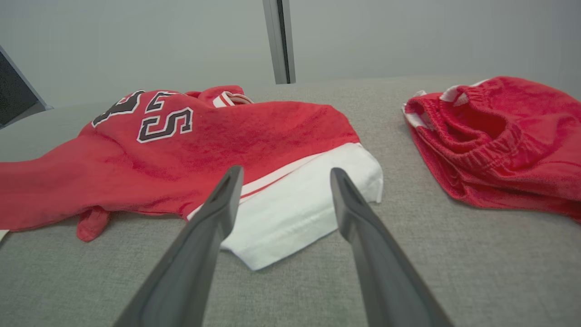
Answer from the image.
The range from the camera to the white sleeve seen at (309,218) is 15.3 centimeters.
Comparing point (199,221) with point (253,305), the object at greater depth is point (253,305).
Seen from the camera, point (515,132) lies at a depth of 14.3 centimeters.
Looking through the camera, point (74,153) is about 20.6 centimeters away.
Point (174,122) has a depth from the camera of 20.3 centimeters.
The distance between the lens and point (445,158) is 17.6 centimeters.
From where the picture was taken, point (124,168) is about 20.1 centimeters away.
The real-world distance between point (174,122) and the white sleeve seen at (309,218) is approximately 14.8 centimeters.
